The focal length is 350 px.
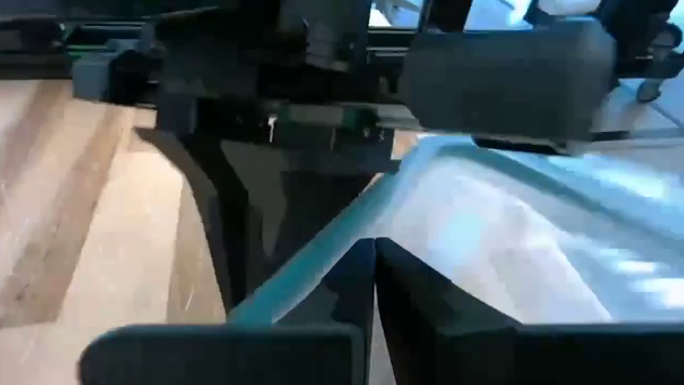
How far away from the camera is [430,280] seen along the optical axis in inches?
2.94

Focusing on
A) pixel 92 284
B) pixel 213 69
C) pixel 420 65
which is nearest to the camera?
pixel 420 65

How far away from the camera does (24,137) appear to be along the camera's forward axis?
0.23m

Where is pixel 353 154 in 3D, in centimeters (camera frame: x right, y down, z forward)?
(0.3, -1.1, 10.5)

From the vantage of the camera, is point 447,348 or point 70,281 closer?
point 447,348

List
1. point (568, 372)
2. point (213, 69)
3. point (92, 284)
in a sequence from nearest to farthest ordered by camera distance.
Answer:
point (568, 372) → point (213, 69) → point (92, 284)

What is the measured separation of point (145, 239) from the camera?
17.4cm

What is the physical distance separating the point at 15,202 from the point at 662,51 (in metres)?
0.28

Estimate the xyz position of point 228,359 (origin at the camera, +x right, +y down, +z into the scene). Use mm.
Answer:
(-11, 17, 34)

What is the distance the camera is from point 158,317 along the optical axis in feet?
0.48

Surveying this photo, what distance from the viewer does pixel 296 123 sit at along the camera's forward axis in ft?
0.34

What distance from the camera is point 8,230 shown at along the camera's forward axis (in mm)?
173

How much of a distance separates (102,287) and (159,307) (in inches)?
1.17

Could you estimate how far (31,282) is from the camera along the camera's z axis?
0.15 metres

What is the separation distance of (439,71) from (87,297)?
0.547 ft

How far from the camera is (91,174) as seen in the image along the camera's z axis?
0.21 metres

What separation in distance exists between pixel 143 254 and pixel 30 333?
4.8 cm

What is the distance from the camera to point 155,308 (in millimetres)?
148

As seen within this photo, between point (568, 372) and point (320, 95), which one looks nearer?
point (568, 372)

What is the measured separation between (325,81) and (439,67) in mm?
34

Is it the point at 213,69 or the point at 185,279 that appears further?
the point at 185,279

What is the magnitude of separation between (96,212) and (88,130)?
0.276ft

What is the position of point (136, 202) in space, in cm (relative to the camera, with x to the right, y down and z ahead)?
(-11.3, 0.6, 19.2)
